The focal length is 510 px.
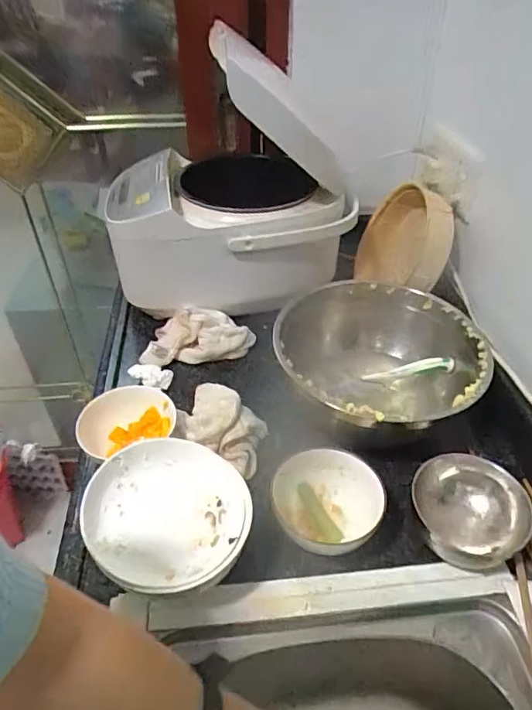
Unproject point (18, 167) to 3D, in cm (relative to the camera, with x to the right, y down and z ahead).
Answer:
(-43.1, -32.7, 88.7)

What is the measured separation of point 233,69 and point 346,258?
1.420ft

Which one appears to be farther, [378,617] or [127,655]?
[378,617]

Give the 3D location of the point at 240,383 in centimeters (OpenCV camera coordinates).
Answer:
(-3.6, 4.0, 72.5)

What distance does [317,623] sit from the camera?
19.02 inches

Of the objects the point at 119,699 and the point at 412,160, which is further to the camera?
the point at 412,160

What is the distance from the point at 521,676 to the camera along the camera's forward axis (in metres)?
0.445

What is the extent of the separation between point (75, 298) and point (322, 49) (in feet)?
2.508

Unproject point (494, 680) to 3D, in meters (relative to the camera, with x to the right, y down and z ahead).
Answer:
(0.205, 0.292, 0.455)

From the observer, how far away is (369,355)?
0.721 m

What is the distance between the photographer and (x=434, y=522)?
54.2cm

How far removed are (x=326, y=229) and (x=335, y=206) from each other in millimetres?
42

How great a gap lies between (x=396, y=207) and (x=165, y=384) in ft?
1.594

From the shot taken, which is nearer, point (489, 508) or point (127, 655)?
point (127, 655)

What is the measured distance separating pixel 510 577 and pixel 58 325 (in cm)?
105.6

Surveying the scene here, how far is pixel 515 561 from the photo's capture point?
1.686 ft

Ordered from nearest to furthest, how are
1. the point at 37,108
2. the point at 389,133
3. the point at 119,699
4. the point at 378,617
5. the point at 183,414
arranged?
the point at 119,699 < the point at 378,617 < the point at 183,414 < the point at 389,133 < the point at 37,108

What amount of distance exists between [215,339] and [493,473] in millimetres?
412

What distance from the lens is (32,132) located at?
0.851 m

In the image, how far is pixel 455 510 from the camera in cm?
53.9

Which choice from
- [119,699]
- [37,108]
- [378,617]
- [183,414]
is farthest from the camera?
[37,108]

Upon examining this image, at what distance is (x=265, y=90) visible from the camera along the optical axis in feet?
2.017

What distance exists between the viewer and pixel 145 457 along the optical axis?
52.0 cm
